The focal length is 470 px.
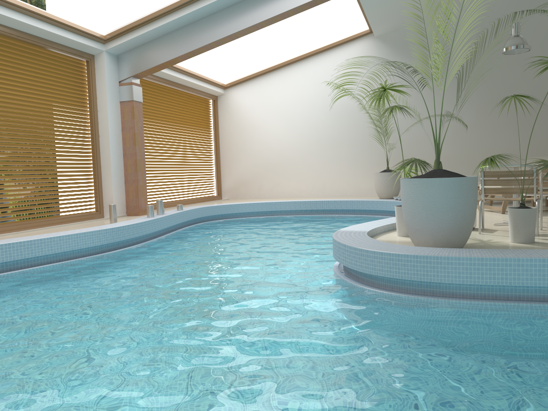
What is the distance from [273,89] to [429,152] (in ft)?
14.9

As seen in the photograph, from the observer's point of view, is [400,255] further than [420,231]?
No

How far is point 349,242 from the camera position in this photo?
4.34m

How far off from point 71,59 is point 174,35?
190cm

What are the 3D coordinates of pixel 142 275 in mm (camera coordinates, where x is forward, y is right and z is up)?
(4818, -1339, -714)

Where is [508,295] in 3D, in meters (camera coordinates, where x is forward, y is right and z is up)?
(3.49, 1.72, -0.66)

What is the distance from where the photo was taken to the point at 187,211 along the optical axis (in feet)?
30.0

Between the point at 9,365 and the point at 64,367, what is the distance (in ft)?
1.08

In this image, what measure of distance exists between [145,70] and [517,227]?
22.9 feet

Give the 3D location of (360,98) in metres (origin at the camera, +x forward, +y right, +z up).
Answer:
(12.52, 2.28, 2.83)

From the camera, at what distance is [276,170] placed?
1340 cm

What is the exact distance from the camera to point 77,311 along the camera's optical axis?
3610mm

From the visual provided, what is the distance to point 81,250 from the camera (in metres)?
6.07

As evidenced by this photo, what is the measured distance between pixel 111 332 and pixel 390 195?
9.20m

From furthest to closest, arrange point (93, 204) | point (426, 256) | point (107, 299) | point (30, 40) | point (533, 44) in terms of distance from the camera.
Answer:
point (533, 44) > point (93, 204) > point (30, 40) > point (107, 299) > point (426, 256)

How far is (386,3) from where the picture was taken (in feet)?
33.2

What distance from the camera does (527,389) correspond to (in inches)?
82.6

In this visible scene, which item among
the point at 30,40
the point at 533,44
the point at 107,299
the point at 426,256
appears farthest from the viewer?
the point at 533,44

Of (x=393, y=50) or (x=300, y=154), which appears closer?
(x=393, y=50)

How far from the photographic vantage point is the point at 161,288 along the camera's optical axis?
424 cm

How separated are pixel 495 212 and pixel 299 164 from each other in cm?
652

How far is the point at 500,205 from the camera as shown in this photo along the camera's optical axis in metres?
8.51
